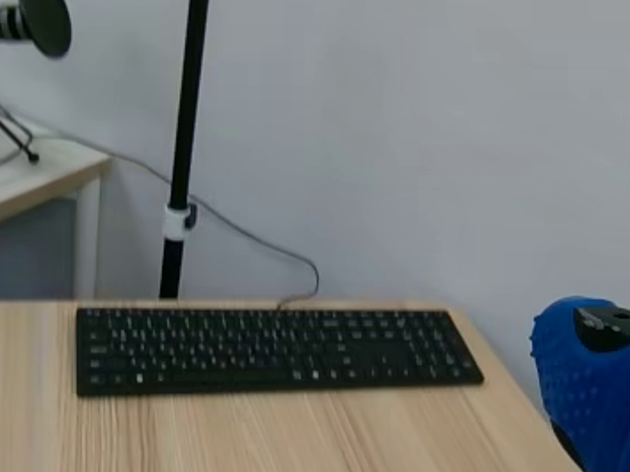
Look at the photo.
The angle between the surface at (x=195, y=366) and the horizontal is 6°.
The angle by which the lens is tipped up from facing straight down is 61°.
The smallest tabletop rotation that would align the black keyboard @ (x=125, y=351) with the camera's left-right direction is 14°.
